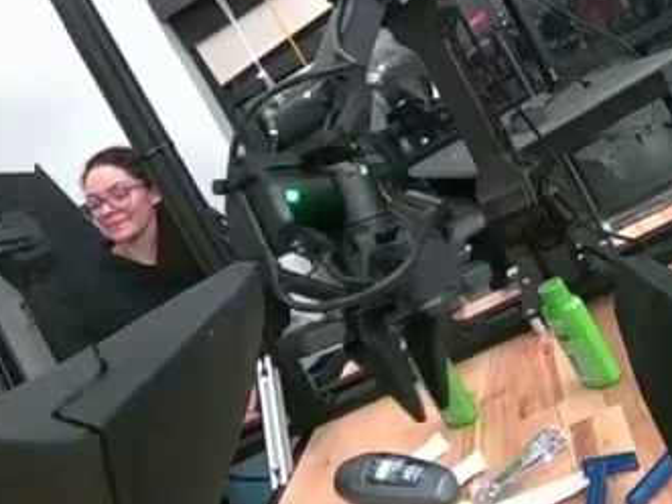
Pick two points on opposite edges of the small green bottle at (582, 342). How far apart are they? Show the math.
Physical size ≈ 10.2 cm
Endpoints: (545, 281), (608, 385)
Apparent size = sqrt((608 - 545)^2 + (385 - 281)^2) = 122 px
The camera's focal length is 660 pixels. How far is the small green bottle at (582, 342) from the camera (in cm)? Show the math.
Depth = focal length * physical size / apparent size = 660 * 10.2 / 122 = 55.2 cm
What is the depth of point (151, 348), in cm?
7.3
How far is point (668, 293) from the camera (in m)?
0.091
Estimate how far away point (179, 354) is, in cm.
7.3
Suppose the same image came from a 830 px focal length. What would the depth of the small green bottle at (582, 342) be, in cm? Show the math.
Depth = focal length * physical size / apparent size = 830 * 10.2 / 122 = 69.4 cm
